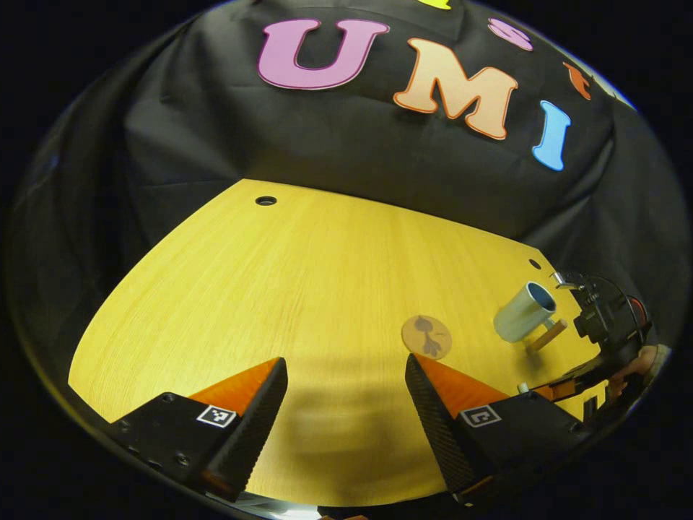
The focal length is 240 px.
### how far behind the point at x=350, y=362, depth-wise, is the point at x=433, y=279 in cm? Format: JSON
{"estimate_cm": 16.4}

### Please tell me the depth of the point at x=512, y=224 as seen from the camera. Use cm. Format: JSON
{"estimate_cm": 63.6}

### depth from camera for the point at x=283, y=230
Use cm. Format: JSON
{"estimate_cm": 44.0}

